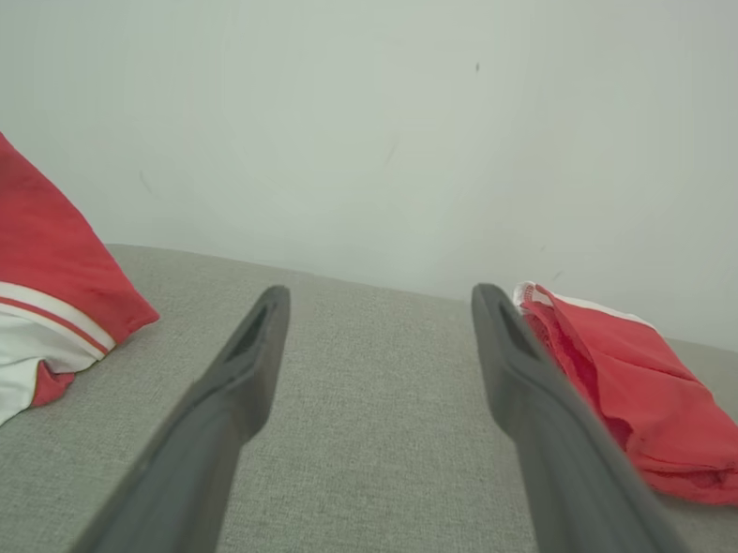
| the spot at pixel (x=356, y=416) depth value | 28.9 cm |
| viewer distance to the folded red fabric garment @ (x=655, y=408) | 26.6 cm |
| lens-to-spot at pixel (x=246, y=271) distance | 47.0 cm |
